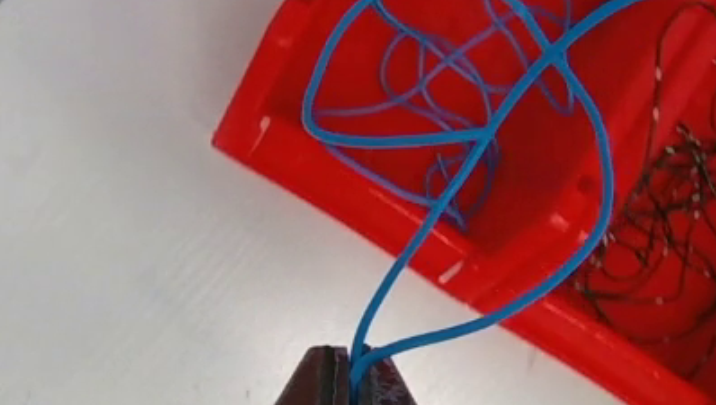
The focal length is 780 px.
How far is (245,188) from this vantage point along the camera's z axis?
13.48 inches

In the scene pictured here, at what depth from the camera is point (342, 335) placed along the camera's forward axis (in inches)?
13.69

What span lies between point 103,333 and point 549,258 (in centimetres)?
19.0

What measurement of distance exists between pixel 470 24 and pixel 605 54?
0.060 m

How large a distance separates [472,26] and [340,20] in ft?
0.184

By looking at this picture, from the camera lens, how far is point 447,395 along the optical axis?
13.95 inches

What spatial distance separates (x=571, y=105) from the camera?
0.302m

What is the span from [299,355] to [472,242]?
0.094 meters

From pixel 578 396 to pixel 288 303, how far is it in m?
0.145

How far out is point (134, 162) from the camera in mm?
335

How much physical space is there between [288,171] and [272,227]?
5.0cm

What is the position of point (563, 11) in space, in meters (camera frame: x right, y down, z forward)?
(0.086, -0.080, 0.335)

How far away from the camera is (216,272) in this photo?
340mm

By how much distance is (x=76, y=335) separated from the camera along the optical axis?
0.331 m

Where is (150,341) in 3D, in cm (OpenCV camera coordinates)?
(-9.2, 6.1, 33.5)

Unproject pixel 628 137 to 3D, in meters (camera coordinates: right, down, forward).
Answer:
(0.093, -0.022, 0.271)

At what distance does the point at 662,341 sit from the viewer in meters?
0.346

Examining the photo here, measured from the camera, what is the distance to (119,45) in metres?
0.334
